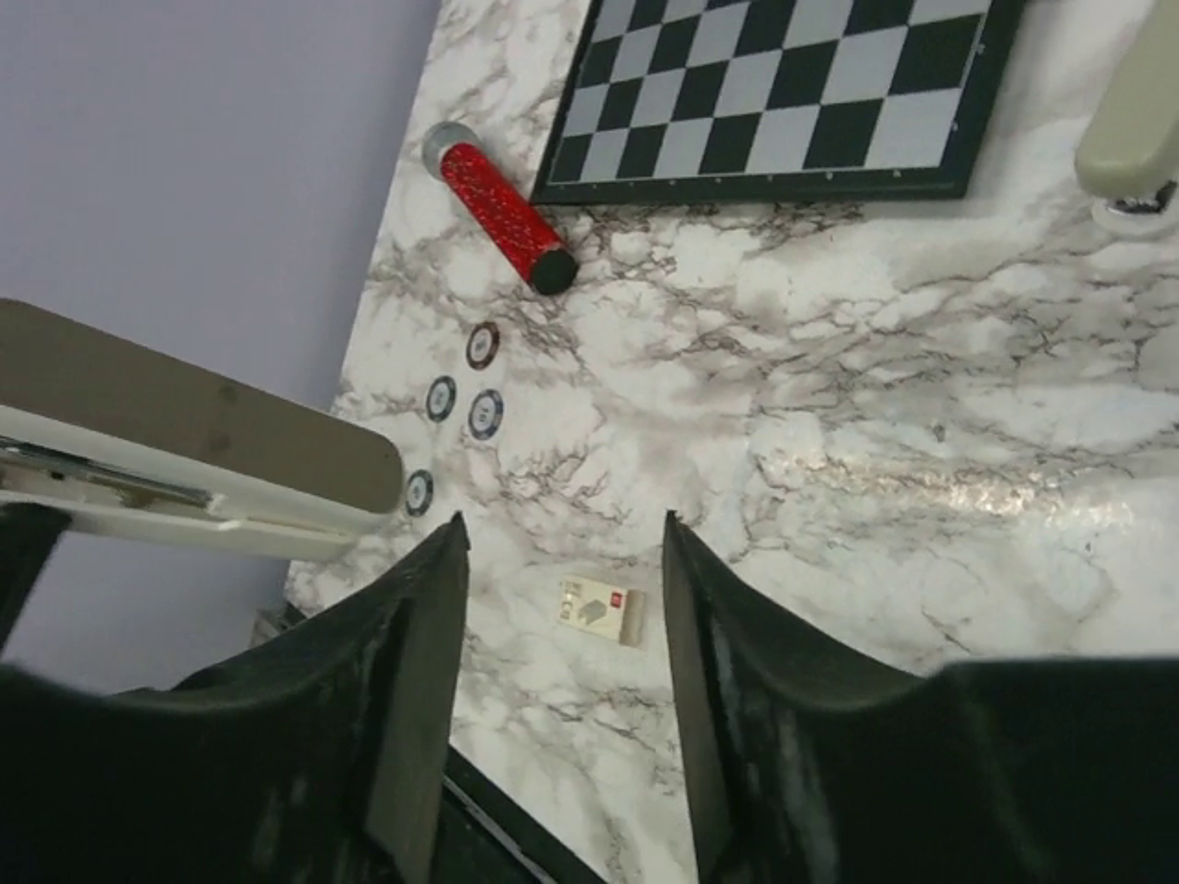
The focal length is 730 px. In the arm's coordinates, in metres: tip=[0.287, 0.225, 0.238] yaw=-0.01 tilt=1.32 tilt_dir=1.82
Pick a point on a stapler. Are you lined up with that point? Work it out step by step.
Stapler: pixel (124, 437)
Where the gripper would land, going straight down: (951, 618)
Gap right in the picture ≈ -0.060 m
Gap up in the picture ≈ 0.020 m
Picture right, in the arm's axes = (cos(yaw), sin(yaw)) = (cos(-0.01), sin(-0.01)) = (1.000, -0.010)
Picture up, in the arm's axes = (-sin(yaw), cos(yaw)) = (0.010, 1.000)
Move = gap right * picture right + gap up * picture up = -0.060 * (1.000, -0.010) + 0.020 * (0.010, 1.000) = (-0.060, 0.021) m
Goal = tip + move = (0.287, 0.225) + (-0.060, 0.021) = (0.227, 0.246) m
Distance to move = sqrt((-0.060)^2 + 0.021^2) = 0.064 m
Lined up (within 0.02 m)? 0.064 >= 0.02, so no
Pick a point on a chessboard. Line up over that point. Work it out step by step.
Chessboard: pixel (697, 100)
Where the gripper would land, going straight down: (951, 618)
Gap right in the picture ≈ -0.083 m
Gap up in the picture ≈ 0.308 m
Picture right, in the arm's axes = (cos(yaw), sin(yaw)) = (cos(-0.01), sin(-0.01)) = (1.000, -0.010)
Picture up, in the arm's axes = (-sin(yaw), cos(yaw)) = (0.010, 1.000)
Move = gap right * picture right + gap up * picture up = -0.083 * (1.000, -0.010) + 0.308 * (0.010, 1.000) = (-0.080, 0.309) m
Goal = tip + move = (0.287, 0.225) + (-0.080, 0.309) = (0.207, 0.534) m
Distance to move = sqrt((-0.080)^2 + 0.309^2) = 0.319 m
Lined up already (within 0.02 m)? 0.319 >= 0.02, so no
